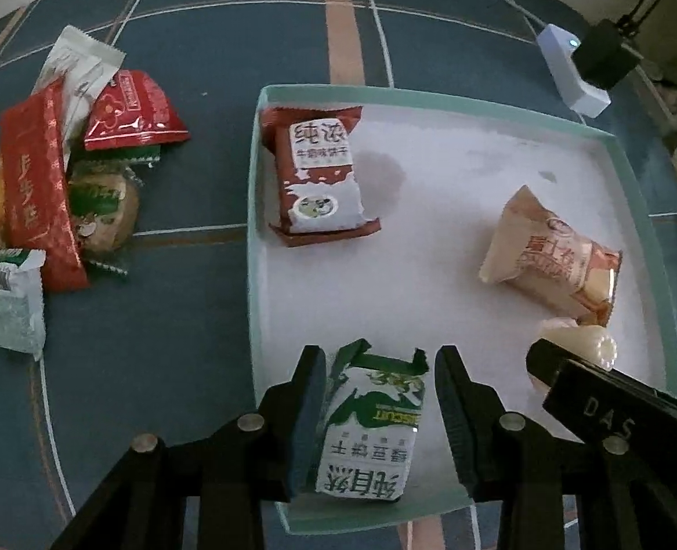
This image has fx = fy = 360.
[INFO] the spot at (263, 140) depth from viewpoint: 7.2 inches
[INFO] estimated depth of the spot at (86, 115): 5.8 inches
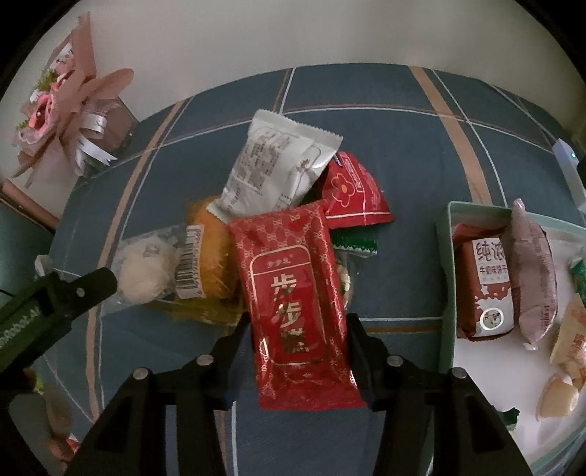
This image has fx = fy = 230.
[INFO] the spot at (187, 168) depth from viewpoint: 9.3 inches
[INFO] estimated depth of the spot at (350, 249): 5.6 inches
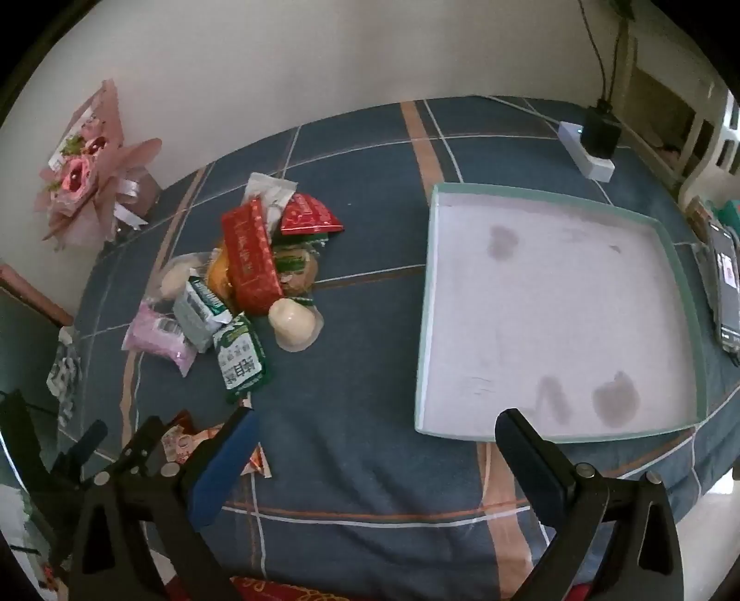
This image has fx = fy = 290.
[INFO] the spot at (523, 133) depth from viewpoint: 12.3 inches
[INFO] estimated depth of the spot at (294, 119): 16.6 inches
